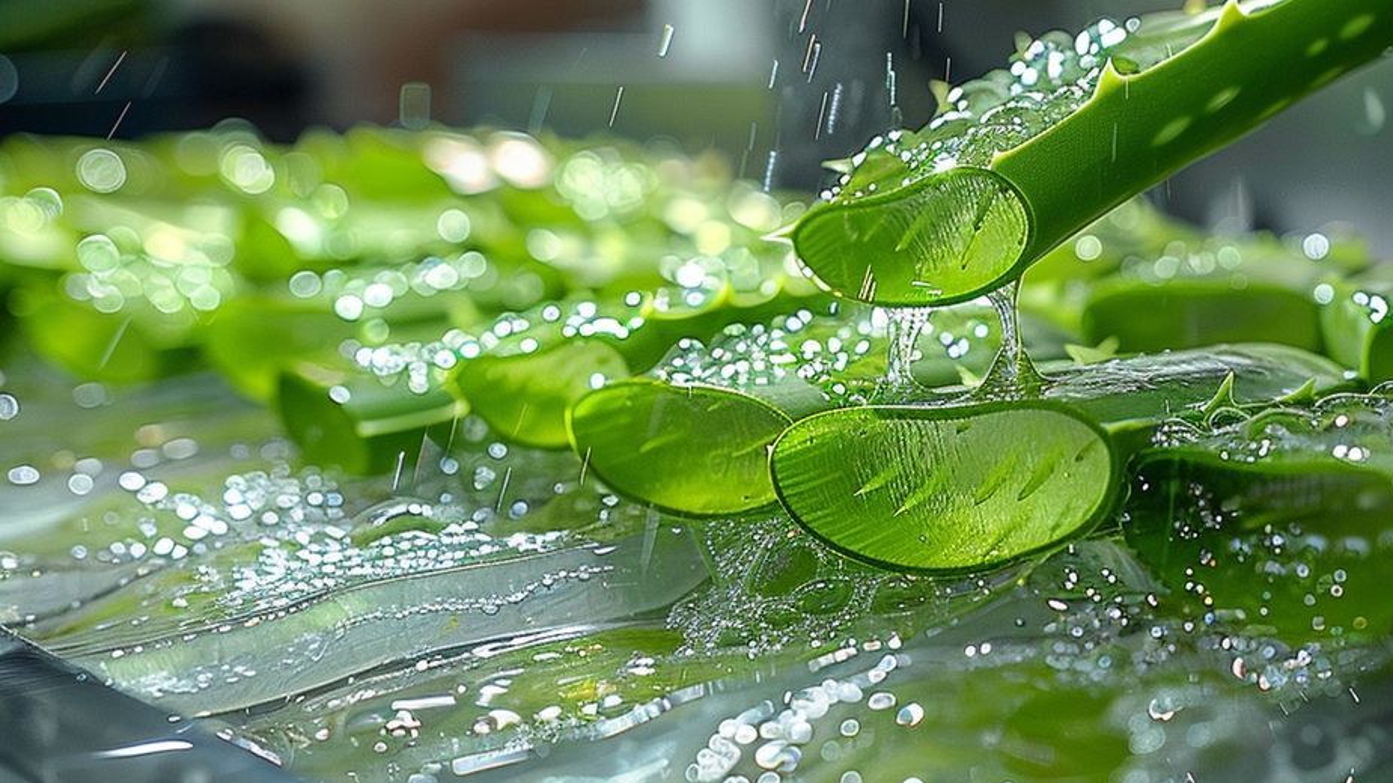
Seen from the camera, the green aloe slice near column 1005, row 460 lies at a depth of 45.7 centimetres.
